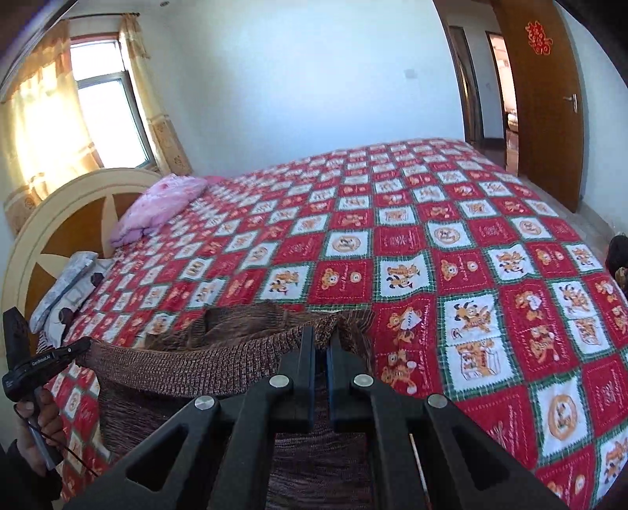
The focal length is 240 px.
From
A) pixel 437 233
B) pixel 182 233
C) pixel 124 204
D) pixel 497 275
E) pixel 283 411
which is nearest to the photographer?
pixel 283 411

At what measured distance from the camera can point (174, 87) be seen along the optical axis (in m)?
1.513

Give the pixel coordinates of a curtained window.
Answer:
(106, 117)

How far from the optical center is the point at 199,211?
1006mm

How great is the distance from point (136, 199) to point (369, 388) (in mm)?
1802

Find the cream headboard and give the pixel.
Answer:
(59, 203)

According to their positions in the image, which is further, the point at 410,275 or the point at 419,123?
the point at 419,123

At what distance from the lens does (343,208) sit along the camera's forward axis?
576mm

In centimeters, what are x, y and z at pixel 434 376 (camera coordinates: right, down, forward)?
(12.5, 11.4, 21.7)

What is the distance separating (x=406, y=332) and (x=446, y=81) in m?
2.255

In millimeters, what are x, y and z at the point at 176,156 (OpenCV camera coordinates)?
(-1134, -914, 1548)

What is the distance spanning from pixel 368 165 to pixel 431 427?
0.921m

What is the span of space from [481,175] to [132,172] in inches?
75.26

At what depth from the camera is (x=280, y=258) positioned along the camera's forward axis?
472mm

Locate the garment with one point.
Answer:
(196,365)

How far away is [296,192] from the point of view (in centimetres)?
78.1

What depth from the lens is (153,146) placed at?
53.28 inches

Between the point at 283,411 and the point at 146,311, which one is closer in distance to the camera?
the point at 283,411

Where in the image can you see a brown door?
(549, 117)

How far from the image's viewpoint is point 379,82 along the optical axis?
150.7 cm

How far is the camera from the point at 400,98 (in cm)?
156.4

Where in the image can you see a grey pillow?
(66, 283)
